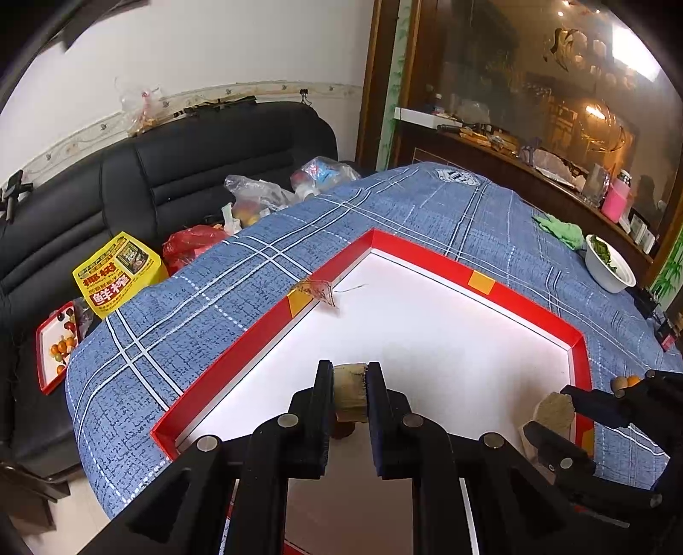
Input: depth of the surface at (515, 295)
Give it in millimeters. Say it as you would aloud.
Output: Two hundred fourteen millimetres.
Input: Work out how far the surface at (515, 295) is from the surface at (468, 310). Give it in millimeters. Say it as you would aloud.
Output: Fifty-two millimetres.
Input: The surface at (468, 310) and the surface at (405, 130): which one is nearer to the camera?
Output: The surface at (468, 310).
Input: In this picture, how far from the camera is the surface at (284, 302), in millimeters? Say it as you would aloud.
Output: One hundred seventy millimetres.
